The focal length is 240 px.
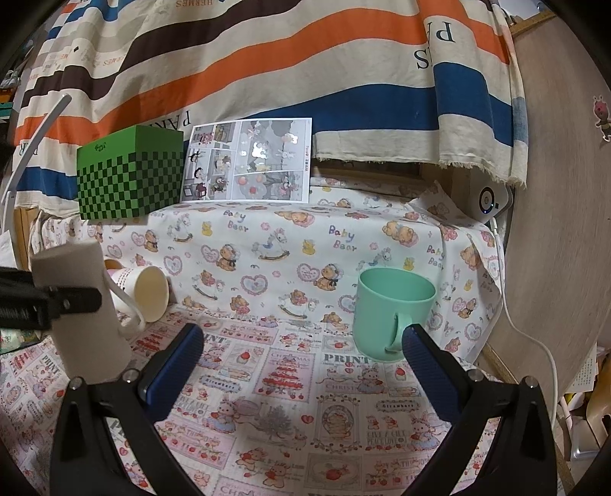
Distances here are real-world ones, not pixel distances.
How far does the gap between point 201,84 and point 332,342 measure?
1.634 ft

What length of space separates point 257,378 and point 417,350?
176 mm

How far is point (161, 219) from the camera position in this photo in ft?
0.927

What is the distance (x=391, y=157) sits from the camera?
270mm

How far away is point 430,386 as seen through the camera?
72 millimetres

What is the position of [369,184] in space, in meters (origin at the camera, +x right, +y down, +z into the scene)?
(0.109, -0.123, 0.371)

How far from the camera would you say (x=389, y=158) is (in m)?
0.273

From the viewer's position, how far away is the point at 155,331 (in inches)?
10.06

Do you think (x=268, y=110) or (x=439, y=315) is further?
(x=268, y=110)

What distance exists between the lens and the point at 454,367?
0.220 feet

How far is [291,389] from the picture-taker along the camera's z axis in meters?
0.201

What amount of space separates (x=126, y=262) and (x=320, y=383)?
35.5 cm

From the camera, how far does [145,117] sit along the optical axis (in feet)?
1.034

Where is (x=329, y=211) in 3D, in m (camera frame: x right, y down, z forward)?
(0.033, -0.059, 0.301)

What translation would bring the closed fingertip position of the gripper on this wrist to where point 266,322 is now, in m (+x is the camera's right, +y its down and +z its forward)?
(-0.052, 0.052, 0.180)

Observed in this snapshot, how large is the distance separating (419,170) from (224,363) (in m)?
0.440

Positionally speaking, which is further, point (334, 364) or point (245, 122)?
point (245, 122)

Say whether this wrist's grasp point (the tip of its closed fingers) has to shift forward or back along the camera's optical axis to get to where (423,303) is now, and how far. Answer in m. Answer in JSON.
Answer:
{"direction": "forward", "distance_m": 0.072}

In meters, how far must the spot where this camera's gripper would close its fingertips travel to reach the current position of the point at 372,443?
0.127

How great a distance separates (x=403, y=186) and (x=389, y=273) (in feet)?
0.607

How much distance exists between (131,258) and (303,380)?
0.324 meters

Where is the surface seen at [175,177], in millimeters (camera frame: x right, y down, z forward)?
(-220, -137, 342)

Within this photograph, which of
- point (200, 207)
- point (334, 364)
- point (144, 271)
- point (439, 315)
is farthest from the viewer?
point (200, 207)

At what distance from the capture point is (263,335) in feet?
0.928

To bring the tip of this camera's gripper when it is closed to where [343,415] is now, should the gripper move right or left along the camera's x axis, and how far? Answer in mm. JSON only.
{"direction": "right", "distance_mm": 34}

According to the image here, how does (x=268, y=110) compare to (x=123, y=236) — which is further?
(x=268, y=110)

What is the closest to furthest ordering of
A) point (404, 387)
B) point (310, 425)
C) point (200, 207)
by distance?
point (310, 425), point (404, 387), point (200, 207)
